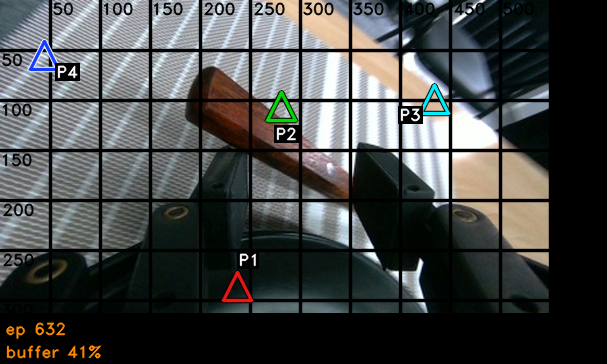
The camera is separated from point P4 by 4.7 inches.
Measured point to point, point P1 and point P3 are 11.7 inches apart.
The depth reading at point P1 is 3.9 inches.
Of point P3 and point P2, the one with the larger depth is point P3.
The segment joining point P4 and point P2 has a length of 4.7 inches.
